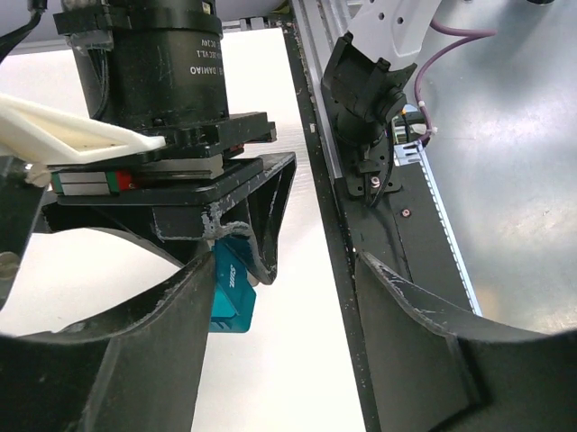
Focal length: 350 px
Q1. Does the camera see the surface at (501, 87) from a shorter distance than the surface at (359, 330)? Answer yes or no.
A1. No

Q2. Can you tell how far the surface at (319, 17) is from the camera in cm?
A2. The depth of the surface at (319, 17) is 57.9 cm.

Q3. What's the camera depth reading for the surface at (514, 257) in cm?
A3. The surface at (514, 257) appears at a camera distance of 42.7 cm.

